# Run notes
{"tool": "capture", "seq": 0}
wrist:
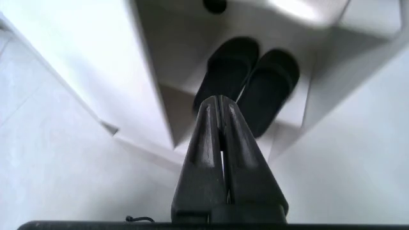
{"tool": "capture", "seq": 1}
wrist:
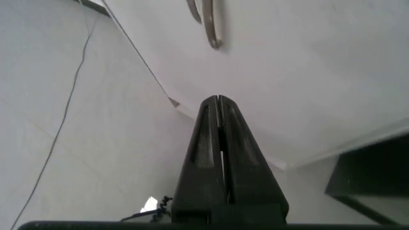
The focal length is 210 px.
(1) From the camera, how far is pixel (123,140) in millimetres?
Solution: around 923 millimetres
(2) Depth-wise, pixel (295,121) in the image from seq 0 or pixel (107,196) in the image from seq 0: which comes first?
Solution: pixel (295,121) in the image from seq 0
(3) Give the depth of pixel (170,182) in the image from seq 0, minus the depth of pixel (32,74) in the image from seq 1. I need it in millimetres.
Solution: -510 millimetres
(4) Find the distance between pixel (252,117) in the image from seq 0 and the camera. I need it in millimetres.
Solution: around 355 millimetres
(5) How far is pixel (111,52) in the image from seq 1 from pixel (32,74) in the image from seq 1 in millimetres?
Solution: around 522 millimetres
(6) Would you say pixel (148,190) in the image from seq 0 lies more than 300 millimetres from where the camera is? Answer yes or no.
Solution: yes
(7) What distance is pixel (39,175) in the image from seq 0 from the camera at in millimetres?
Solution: around 719 millimetres
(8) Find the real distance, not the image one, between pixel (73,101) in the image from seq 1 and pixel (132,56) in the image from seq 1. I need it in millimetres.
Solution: around 378 millimetres
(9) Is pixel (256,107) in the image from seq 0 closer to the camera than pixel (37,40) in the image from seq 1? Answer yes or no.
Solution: yes
